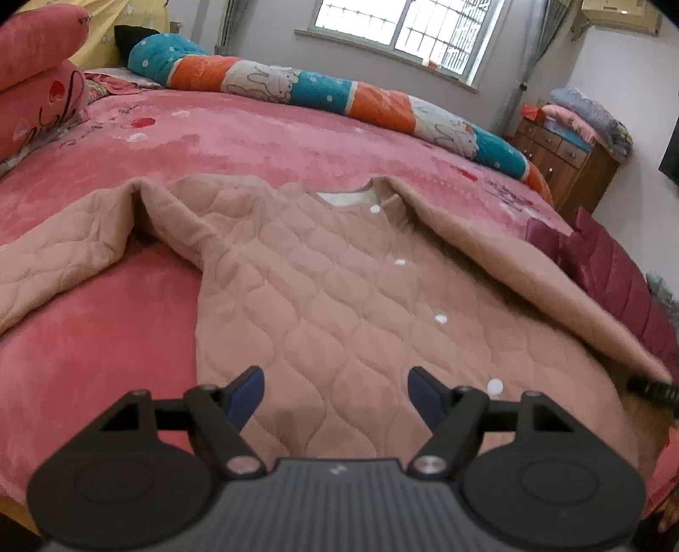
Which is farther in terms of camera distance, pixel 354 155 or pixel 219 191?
pixel 354 155

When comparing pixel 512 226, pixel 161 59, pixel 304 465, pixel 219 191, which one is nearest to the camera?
pixel 304 465

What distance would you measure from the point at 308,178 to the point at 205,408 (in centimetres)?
46.0

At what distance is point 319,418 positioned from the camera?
0.599ft

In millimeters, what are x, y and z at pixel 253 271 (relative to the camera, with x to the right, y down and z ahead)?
(-70, -24, 265)

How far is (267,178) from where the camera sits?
454 mm

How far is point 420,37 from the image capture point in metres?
1.76

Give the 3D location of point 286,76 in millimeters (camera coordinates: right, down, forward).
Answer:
(-170, -759, 885)

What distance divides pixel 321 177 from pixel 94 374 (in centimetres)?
44.0

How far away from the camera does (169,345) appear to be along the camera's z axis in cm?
21.0

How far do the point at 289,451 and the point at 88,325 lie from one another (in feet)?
0.60

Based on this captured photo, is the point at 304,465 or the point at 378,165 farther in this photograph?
the point at 378,165

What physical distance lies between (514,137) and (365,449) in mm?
2582

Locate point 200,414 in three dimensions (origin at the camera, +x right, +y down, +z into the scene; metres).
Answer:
(-0.039, 0.033, 0.081)

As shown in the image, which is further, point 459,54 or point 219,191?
point 459,54

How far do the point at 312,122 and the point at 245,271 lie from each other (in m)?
0.67

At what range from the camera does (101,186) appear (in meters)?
0.35

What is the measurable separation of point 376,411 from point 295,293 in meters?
0.12

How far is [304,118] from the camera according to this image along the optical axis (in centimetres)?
77.2

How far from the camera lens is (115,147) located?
1.434ft

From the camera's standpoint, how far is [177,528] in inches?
1.54

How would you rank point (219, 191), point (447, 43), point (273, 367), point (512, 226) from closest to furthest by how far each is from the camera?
point (273, 367) < point (219, 191) < point (512, 226) < point (447, 43)

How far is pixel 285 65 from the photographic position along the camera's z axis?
187.0 centimetres
